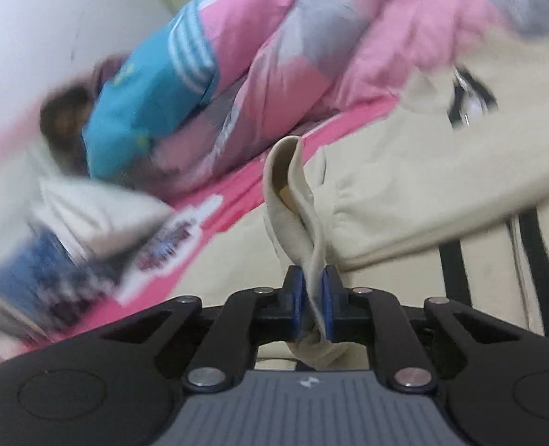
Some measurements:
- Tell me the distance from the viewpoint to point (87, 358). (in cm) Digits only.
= 6.1
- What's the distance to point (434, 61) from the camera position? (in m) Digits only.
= 0.445
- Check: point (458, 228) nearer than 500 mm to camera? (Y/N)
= Y
